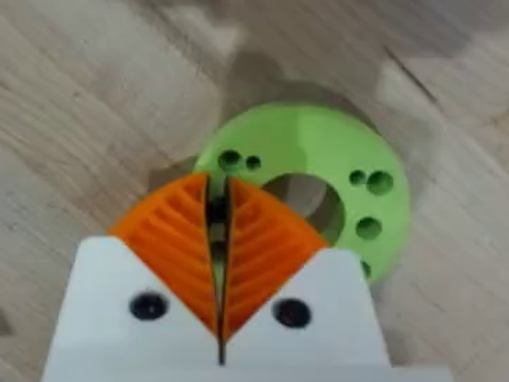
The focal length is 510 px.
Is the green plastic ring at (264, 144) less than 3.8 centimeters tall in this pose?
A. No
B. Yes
B
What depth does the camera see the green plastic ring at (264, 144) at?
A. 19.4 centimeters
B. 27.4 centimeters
A
